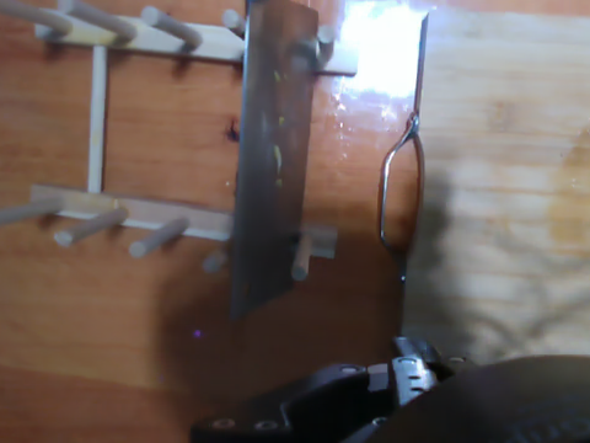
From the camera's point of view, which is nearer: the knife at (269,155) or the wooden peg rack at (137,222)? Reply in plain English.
The knife, I think.
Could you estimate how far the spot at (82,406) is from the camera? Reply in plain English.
Looks like 432 mm.
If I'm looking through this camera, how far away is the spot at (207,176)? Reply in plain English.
It's about 396 mm away.
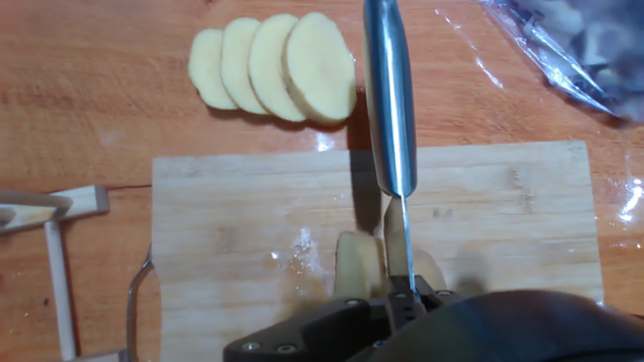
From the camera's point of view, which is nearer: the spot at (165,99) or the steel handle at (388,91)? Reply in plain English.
The steel handle at (388,91), I think.
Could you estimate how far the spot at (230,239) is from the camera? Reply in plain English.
Looks like 338 mm.
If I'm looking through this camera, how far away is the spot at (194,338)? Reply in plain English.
It's about 328 mm away.
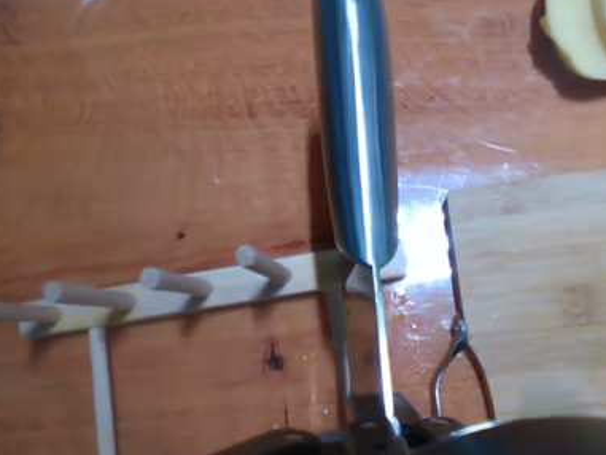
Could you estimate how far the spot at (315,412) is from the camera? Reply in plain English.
Looks like 376 mm.
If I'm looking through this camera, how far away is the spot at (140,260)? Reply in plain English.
It's about 401 mm away.
